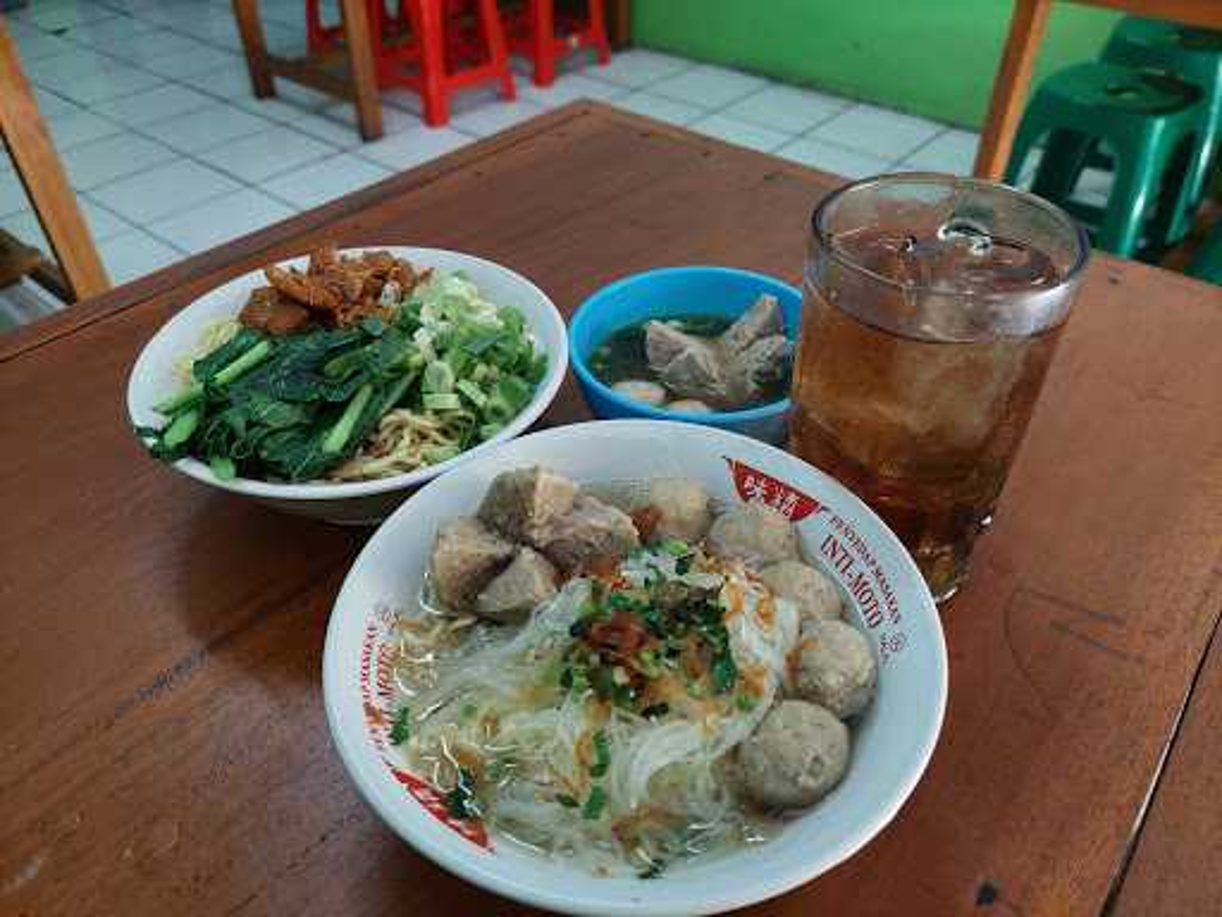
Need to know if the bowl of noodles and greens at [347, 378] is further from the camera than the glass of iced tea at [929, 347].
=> Yes
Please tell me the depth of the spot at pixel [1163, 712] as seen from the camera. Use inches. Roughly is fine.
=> Approx. 17 in
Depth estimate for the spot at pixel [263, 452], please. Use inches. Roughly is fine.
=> Approx. 19 in
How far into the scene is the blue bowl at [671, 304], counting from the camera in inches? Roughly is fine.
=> Approx. 22 in
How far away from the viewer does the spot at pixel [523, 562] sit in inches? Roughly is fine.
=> Approx. 17 in
